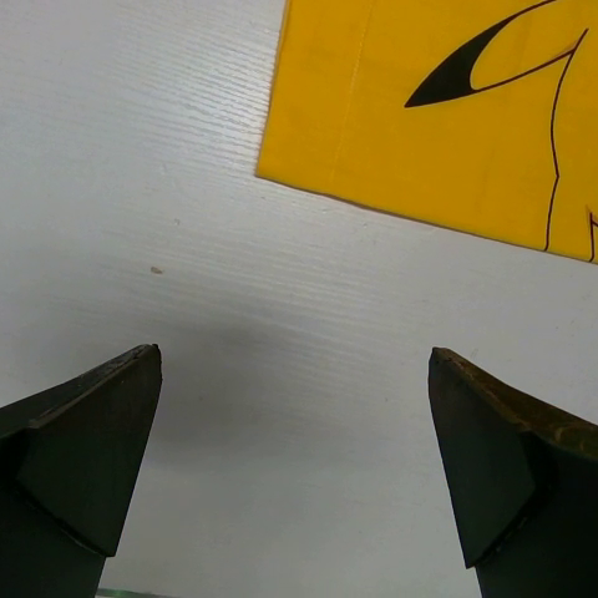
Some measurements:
How far in front of the end effector tip, along its axis, is the yellow Pikachu cloth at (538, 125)? Measure in inches. Number only.
7.0
Operator check: the yellow Pikachu cloth left or right of TCP?
right
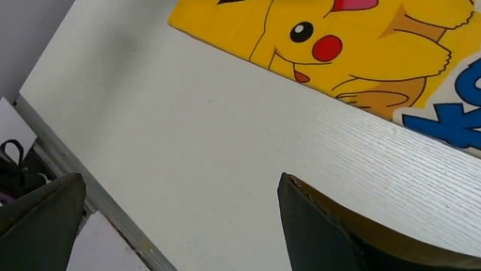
How far in front of the end effector tip, along its axis, is the yellow Pikachu cloth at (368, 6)? Measure in inches. Number only.
12.3
Operator check: the yellow Pikachu cloth left or right of TCP?
right
